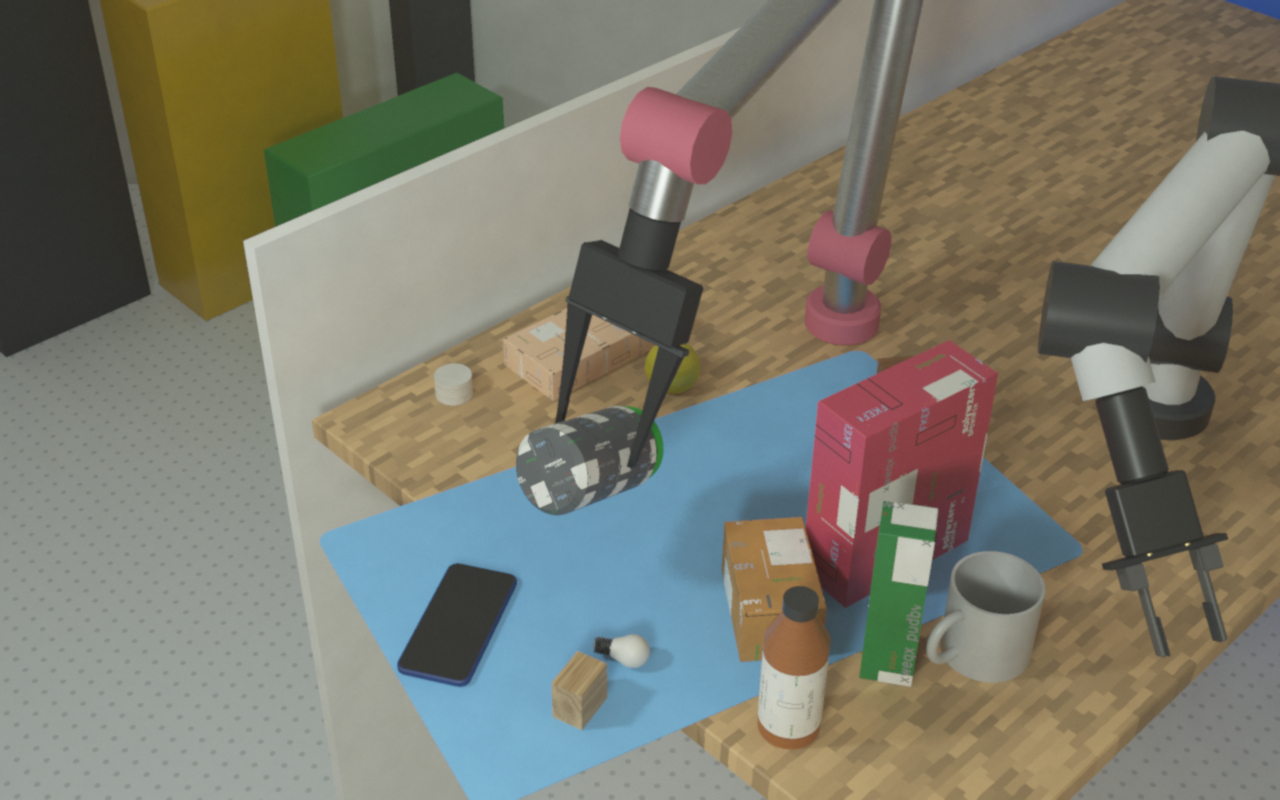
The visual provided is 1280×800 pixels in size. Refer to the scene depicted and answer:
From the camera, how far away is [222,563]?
296.1 centimetres

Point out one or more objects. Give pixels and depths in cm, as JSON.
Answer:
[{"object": "cylinder", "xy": [453, 384], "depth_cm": 179.3}, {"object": "box", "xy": [896, 458], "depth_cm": 147.8}]

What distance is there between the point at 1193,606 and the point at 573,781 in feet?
4.137

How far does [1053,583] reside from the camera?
159.3 cm

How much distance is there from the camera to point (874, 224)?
183.6 cm

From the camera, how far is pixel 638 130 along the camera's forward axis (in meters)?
1.389

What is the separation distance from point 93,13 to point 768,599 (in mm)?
2857

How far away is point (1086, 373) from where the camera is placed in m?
1.398

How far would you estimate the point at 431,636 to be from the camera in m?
1.518

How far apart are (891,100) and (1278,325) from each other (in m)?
0.576

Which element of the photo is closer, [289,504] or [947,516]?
[947,516]

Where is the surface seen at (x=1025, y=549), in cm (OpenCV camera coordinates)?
(38.7, 15.0, 163.0)

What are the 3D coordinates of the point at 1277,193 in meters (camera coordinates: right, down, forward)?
(0.859, -0.278, 2.185)

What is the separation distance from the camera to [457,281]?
1921mm

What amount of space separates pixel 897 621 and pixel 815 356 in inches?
20.15

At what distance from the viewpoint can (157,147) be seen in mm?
3343

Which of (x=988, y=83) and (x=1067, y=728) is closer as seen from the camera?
(x=1067, y=728)

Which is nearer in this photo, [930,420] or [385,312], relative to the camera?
[930,420]
